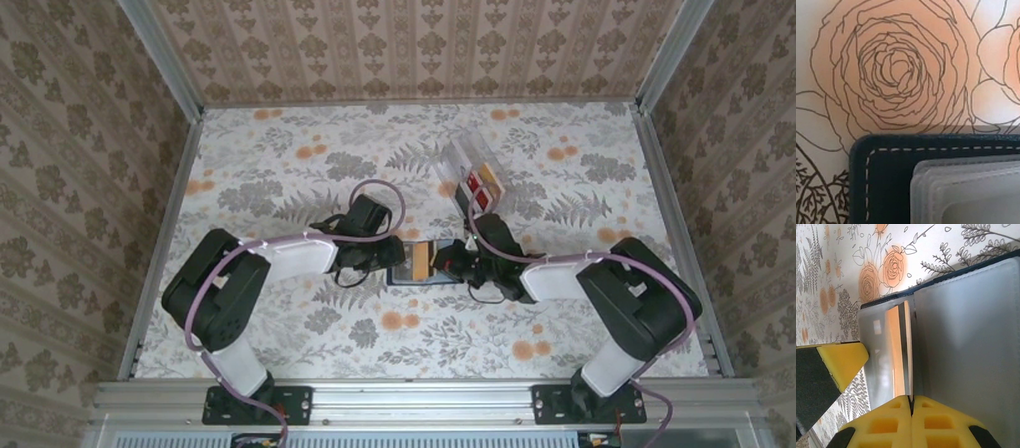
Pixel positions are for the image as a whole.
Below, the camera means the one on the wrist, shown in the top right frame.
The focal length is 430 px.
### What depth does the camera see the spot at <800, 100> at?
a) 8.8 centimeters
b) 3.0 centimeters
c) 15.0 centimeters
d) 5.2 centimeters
a)

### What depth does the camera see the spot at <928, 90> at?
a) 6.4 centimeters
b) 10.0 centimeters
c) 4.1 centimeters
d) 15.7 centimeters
b)

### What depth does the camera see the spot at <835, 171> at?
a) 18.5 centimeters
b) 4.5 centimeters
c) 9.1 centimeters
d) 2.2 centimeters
c)

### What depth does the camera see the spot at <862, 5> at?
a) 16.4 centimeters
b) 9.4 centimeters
b)

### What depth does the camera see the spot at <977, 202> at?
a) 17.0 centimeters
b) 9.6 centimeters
b)

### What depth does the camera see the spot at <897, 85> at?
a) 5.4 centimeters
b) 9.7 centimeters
b)

